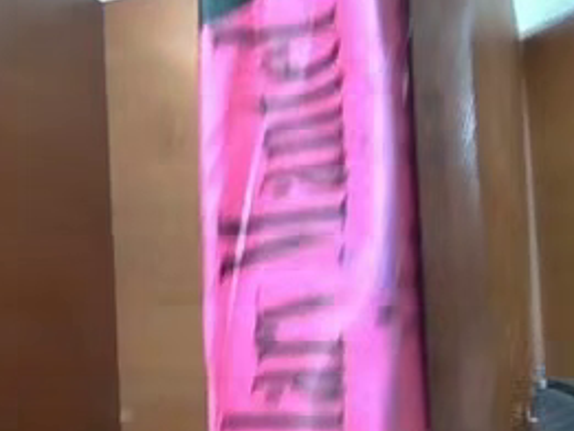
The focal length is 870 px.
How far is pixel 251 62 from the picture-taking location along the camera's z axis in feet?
0.390

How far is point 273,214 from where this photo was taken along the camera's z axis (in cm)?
11.4

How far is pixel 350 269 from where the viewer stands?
0.370ft

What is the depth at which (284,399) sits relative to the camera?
0.361ft

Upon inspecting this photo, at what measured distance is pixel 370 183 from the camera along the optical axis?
11.5 cm
